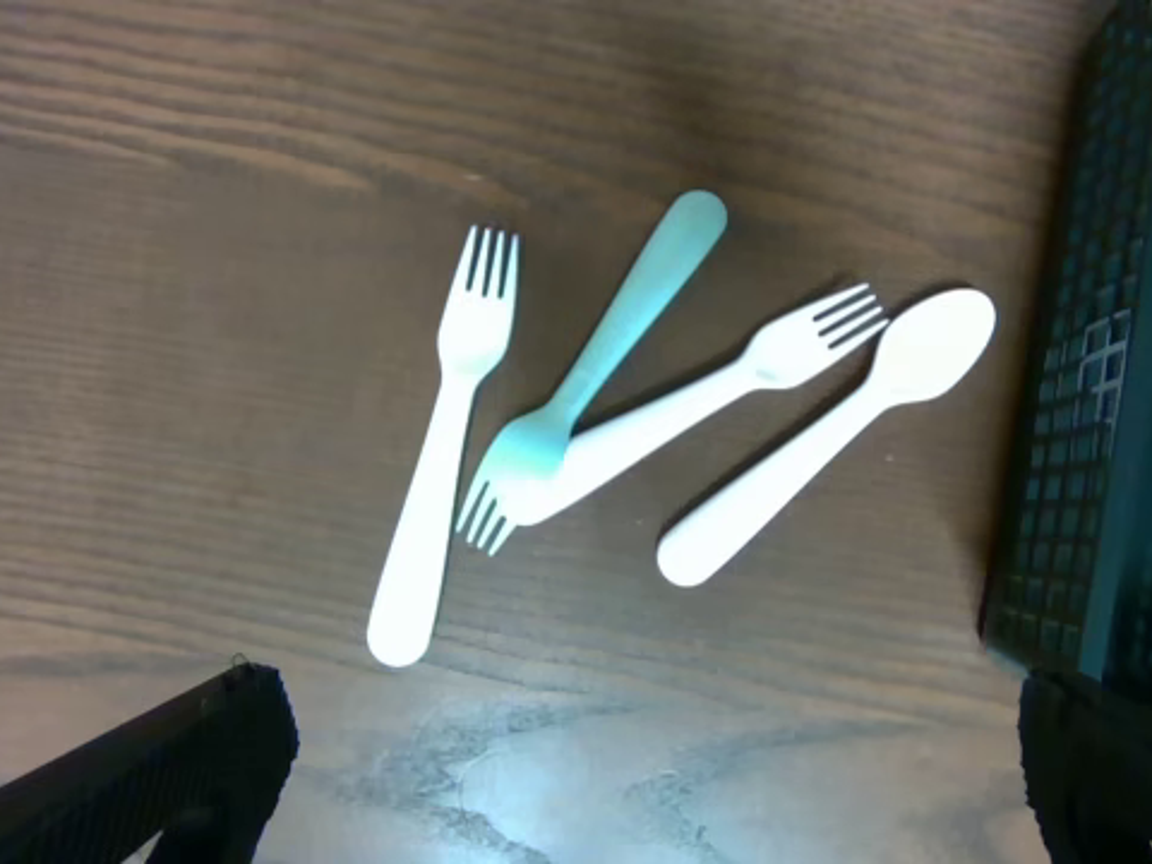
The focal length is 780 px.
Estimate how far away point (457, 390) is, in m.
0.292
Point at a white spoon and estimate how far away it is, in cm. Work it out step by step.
Location: (937, 337)
Edges: (675, 584), (985, 296)
Apparent size = sqrt((985 - 675)^2 + (584 - 296)^2) = 423 px
True size: about 16.3 cm
Depth = focal length * true size / apparent size = 780 * 16.3 / 423 = 30.1 cm
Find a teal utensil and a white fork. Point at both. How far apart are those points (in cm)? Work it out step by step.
Teal utensil: pixel (526, 454), depth: about 28.5 cm
White fork: pixel (483, 291), depth: about 29.5 cm
Difference across the image: about 6.4 cm
Depth difference = 29.5 - 28.5 = 1.0 cm
Straight-line distance = sqrt(difference across the image^2 + depth difference^2) = sqrt(6.4^2 + 1.0^2) = 6.5 cm
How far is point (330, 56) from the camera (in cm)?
30.3
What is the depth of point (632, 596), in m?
0.290
